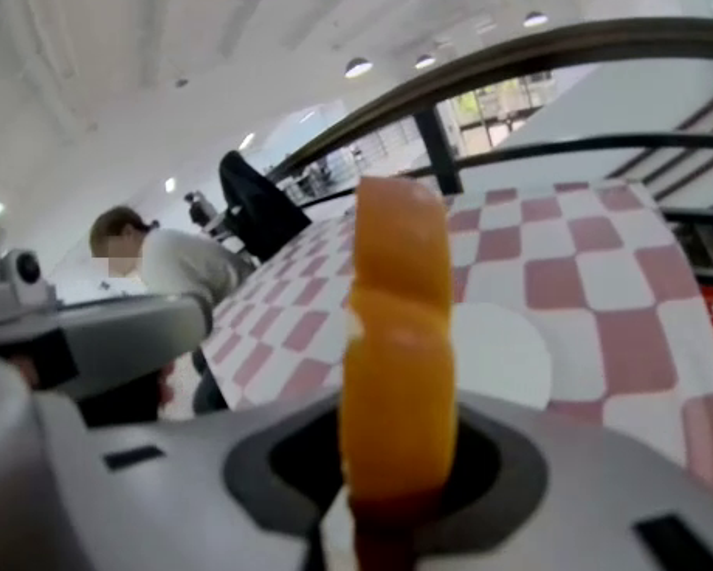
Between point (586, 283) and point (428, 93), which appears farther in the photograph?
point (428, 93)

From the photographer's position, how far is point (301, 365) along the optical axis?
1.043 feet

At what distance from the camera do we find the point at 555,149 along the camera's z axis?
343 millimetres

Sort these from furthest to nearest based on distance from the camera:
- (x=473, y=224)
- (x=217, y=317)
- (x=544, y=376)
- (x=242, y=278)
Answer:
(x=242, y=278) > (x=217, y=317) > (x=473, y=224) > (x=544, y=376)

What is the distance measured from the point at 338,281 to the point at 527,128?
5.965ft

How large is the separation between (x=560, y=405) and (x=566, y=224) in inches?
10.12

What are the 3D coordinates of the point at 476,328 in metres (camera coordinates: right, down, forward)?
(0.120, 0.044, 0.215)

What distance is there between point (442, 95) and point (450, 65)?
6.8 centimetres

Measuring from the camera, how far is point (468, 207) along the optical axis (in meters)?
0.41

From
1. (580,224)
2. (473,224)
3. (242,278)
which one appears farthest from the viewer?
(242,278)

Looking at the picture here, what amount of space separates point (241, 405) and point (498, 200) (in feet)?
1.84

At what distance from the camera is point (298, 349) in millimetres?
348

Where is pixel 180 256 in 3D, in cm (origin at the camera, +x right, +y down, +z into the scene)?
(-65.8, -9.9, 77.4)

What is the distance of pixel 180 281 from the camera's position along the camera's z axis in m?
0.77

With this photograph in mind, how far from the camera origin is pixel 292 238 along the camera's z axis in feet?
2.99

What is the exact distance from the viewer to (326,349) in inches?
12.51

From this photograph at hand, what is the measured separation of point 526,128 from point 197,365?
2.58m

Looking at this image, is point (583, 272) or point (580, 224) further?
point (580, 224)

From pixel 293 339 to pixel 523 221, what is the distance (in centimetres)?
41.1

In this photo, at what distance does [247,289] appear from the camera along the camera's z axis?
0.71 meters

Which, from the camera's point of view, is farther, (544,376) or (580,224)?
(580,224)

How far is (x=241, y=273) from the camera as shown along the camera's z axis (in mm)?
954

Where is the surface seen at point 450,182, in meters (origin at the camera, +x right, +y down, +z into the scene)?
(0.252, -0.281, 0.568)
